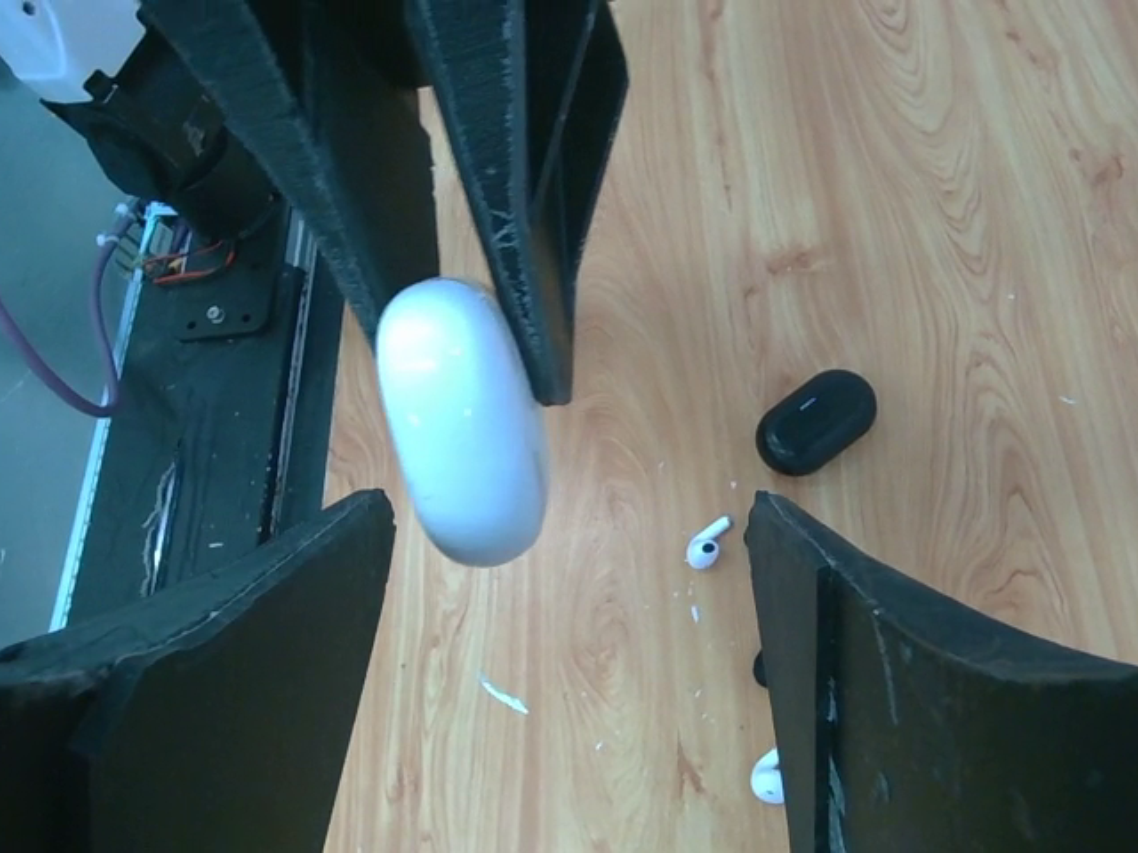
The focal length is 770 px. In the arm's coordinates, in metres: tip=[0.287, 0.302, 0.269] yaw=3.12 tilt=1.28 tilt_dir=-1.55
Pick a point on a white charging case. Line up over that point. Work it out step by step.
White charging case: at (456, 390)
Spot straight below the gripper: (561, 514)
Offset right in the picture ≈ -0.011 m
Offset up in the picture ≈ 0.013 m
Picture right, in the arm's axes = (cos(yaw), sin(yaw)) = (cos(3.12), sin(3.12)) = (-1.000, 0.022)
Picture up, in the arm's axes = (-sin(yaw), cos(yaw)) = (-0.022, -1.000)
Move = offset right × picture right + offset up × picture up = -0.011 × (-1.000, 0.022) + 0.013 × (-0.022, -1.000) = (0.011, -0.013) m
Target = tip + move = (0.287, 0.302) + (0.011, -0.013) = (0.298, 0.289) m
Length of the move = √(0.011² + (-0.013)²) = 0.017 m
Lined up already (within 0.02 m)? 0.017 < 0.02, so yes
